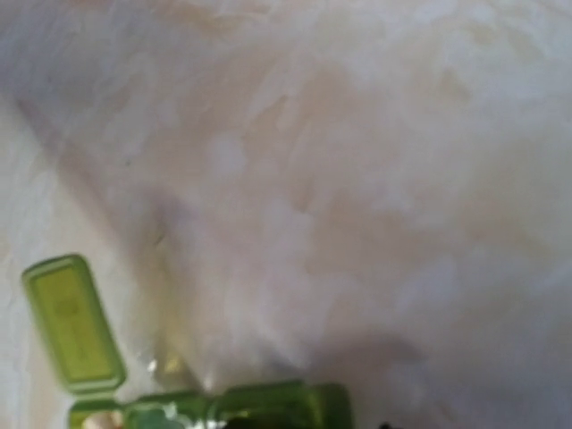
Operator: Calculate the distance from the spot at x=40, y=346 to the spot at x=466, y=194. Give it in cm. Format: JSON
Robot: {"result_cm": 16.8}
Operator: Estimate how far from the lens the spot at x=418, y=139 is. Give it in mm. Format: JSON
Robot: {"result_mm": 119}
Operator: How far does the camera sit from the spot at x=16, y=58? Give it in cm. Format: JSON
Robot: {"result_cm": 24.3}
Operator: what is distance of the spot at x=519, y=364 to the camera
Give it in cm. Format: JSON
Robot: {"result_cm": 9.5}
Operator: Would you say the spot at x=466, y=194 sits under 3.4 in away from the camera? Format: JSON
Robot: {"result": false}
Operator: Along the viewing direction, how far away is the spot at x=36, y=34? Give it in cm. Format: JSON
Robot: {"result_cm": 23.9}
